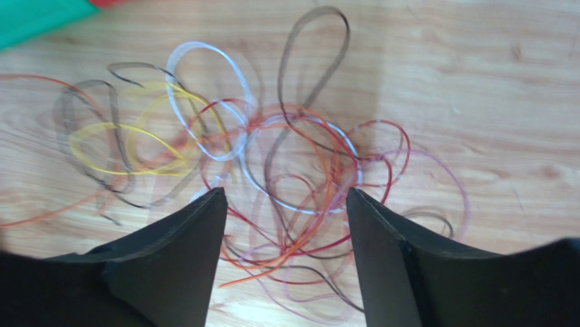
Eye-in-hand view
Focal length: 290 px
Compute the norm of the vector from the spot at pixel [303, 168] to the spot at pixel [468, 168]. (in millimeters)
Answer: 117mm
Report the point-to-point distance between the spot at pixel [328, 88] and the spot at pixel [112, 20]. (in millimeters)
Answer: 175mm
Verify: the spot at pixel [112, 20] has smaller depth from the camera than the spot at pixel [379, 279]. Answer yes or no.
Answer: no
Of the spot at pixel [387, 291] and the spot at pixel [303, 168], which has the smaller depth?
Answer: the spot at pixel [387, 291]
